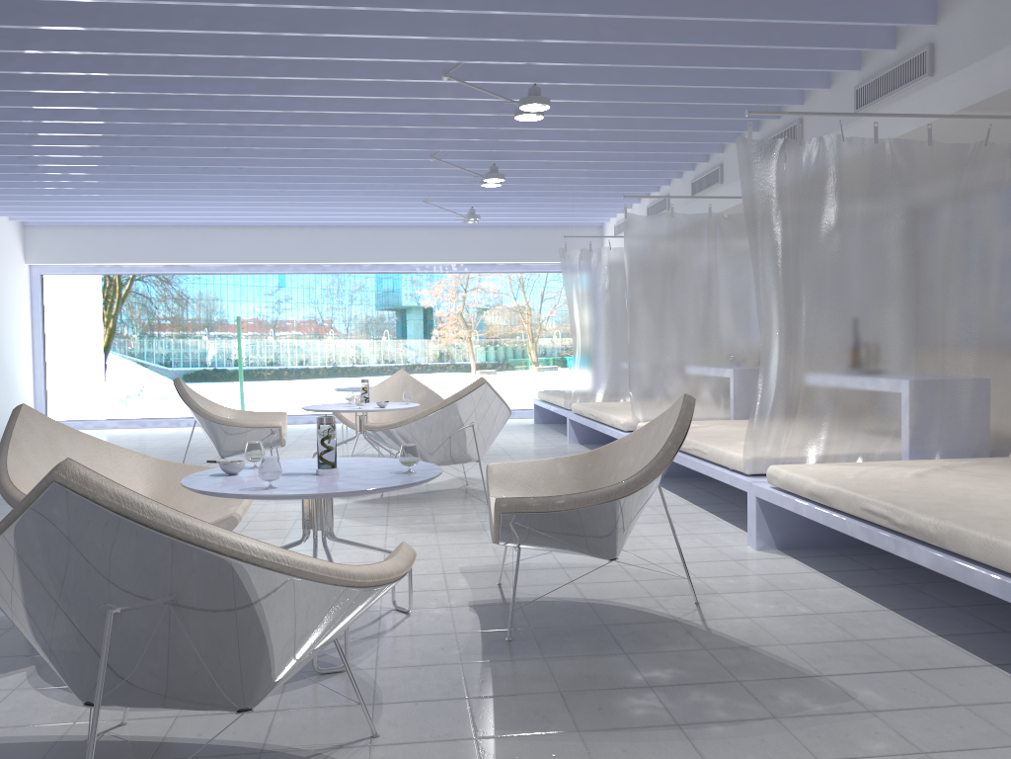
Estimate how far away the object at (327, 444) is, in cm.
282.8
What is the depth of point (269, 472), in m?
2.517
